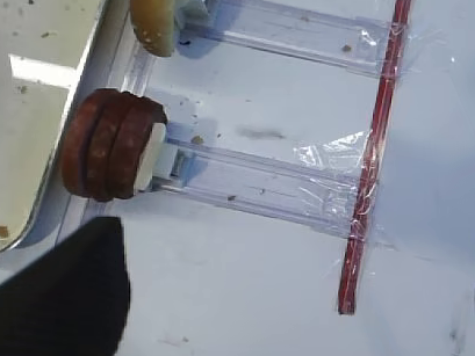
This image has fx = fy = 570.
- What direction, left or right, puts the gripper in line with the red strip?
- right
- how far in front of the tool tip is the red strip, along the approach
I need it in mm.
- 239 mm
